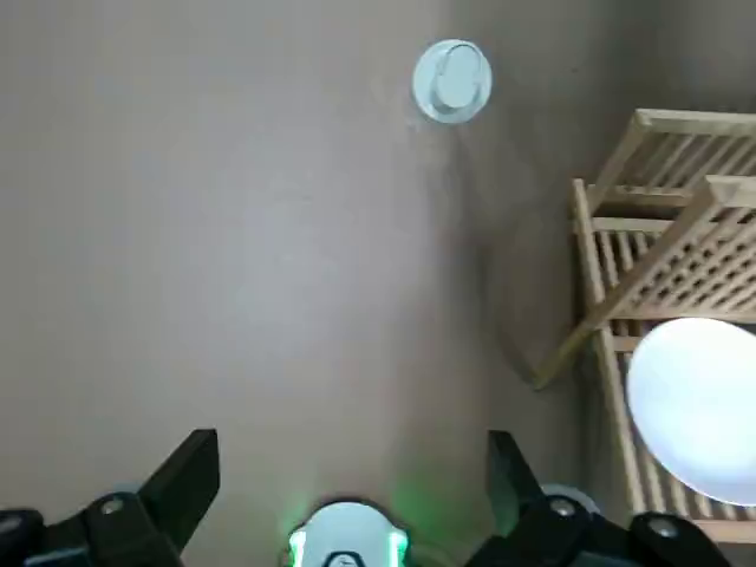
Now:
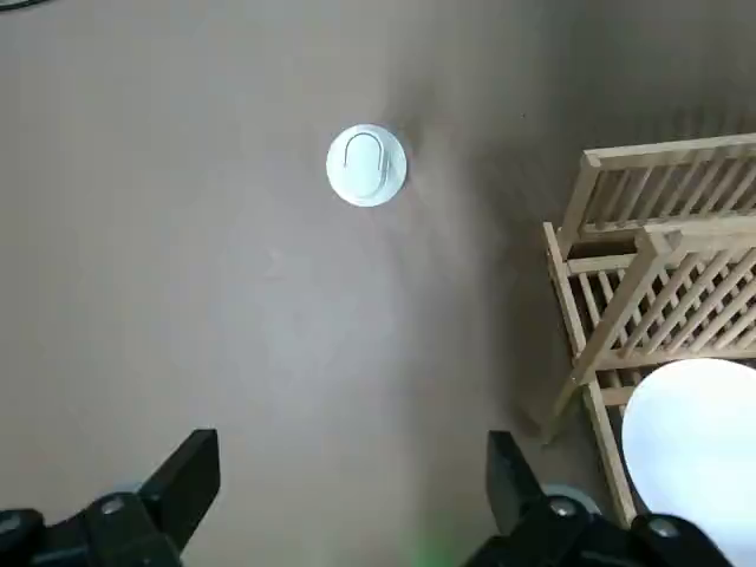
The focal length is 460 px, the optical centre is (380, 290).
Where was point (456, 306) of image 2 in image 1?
[478, 248]
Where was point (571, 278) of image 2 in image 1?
[594, 233]
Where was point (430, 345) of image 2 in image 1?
[447, 283]
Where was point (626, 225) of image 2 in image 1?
[653, 190]
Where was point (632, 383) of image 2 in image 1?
[638, 334]
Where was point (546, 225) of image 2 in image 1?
[577, 181]
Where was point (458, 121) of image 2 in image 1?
[513, 65]
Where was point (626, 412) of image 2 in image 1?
[632, 359]
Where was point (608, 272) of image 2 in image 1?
[628, 233]
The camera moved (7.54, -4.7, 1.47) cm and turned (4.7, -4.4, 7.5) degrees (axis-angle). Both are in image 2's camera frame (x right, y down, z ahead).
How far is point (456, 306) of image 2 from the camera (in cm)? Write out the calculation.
Match in image 1: (478, 248)
Lens distortion: small
Without the rotation = (478, 248) rotated by (-4.7, 4.4, -7.5) degrees = (511, 270)
Parallax in x = 511 - 456 = 55 px
Pixels from centre = 511 - 380 = 131 px
Depth = (focal length × move right - pixels from centre × move ahead) / parallax = (460 × 7.54 - 131 × 1.47) / 55 = (3468.4 - 192.57) / 55 = 3275.83 / 55 = 59.6 cm
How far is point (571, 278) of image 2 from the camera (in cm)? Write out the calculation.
Match in image 1: (594, 233)
Lens distortion: small
Without the rotation = (594, 233) rotated by (-4.7, 4.4, -7.5) degrees = (629, 239)
Parallax in x = 629 - 571 = 58 px
Pixels from centre = 629 - 380 = 249 px
Depth = (focal length × move right - pixels from centre × move ahead) / parallax = (460 × 7.54 - 249 × 1.47) / 58 = (3468.4 - 366.03) / 58 = 3102.37 / 58 = 53.5 cm
